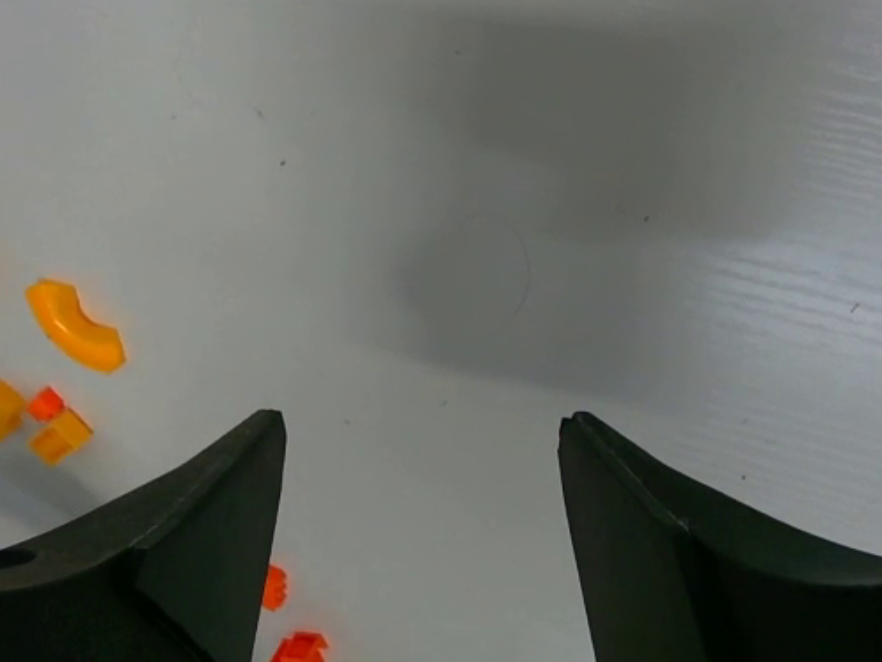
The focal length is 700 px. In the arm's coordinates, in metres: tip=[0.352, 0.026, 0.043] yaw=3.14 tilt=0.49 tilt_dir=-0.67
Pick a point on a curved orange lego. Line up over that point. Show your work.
Curved orange lego: pixel (91, 341)
Spot straight below the gripper: (503, 294)
Offset right in the picture ≈ -0.161 m
Offset up in the picture ≈ -0.050 m
Picture right, in the arm's axes = (cos(yaw), sin(yaw)) = (cos(3.14), sin(3.14)) = (-1.000, 0.002)
Picture up, in the arm's axes = (-sin(yaw), cos(yaw)) = (-0.002, -1.000)
Move = offset right · picture right + offset up · picture up = -0.161 · (-1.000, 0.002) + (-0.050) · (-0.002, -1.000) = (0.161, 0.050) m
New position = tip + move = (0.352, 0.026) + (0.161, 0.050) = (0.513, 0.076) m
Distance to move = √(0.161² + 0.050²) = 0.169 m
Lined up to begin with (within 0.02 m)? 0.169 ≥ 0.02, so no
